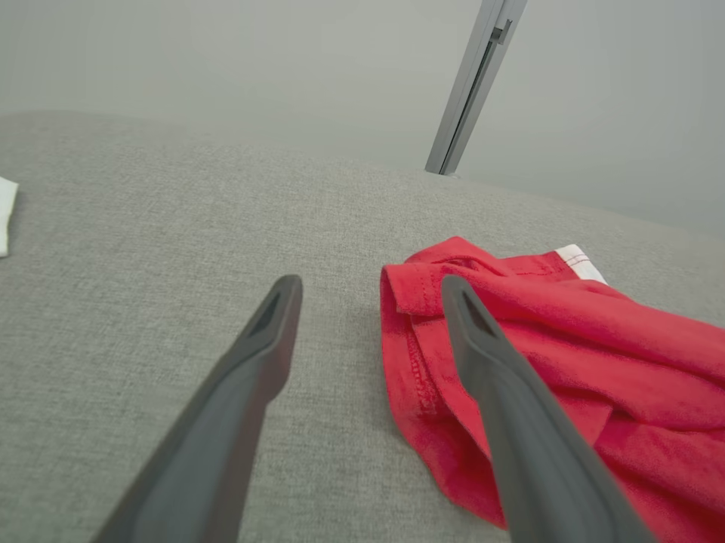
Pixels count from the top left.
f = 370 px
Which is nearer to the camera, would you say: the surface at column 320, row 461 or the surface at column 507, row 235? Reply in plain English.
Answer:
Going with the surface at column 320, row 461.
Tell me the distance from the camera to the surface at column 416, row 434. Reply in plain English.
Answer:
It's about 14.9 centimetres away.
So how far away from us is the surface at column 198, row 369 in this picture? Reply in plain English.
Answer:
Roughly 16.1 centimetres from the viewpoint.
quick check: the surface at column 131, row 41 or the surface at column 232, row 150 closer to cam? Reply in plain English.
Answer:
Looks like the surface at column 232, row 150.
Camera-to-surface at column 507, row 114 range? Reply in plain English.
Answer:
The surface at column 507, row 114 sits about 63.0 centimetres away.
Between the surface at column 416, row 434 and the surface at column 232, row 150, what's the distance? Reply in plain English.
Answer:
Looks like 28.3 centimetres.
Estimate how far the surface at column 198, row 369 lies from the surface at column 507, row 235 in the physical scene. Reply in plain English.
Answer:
Approximately 23.9 centimetres.
